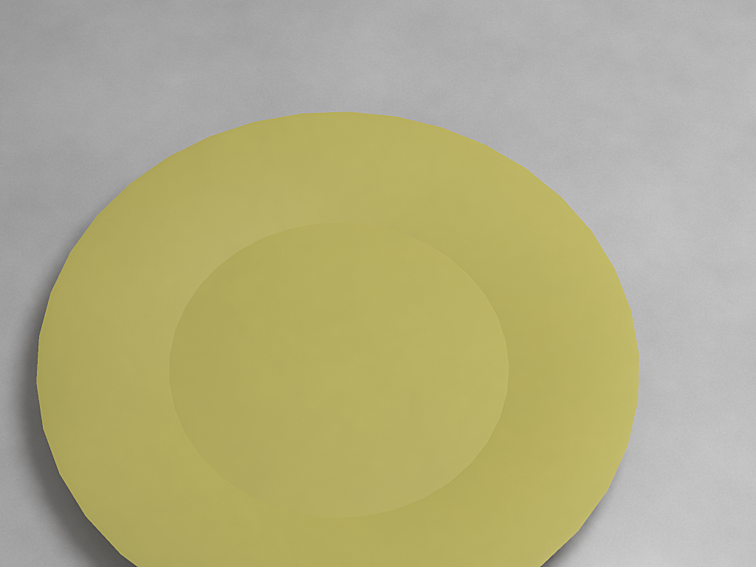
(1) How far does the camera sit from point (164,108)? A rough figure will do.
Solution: 721mm
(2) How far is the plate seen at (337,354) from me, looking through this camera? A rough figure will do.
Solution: 647mm
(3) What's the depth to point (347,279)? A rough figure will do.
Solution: 667mm
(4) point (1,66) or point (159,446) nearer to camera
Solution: point (159,446)
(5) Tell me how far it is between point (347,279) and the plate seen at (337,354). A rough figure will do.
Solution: 37mm
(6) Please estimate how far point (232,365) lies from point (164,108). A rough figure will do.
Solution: 143mm
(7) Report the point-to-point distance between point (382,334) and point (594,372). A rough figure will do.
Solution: 89mm
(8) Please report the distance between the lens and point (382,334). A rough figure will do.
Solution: 653mm
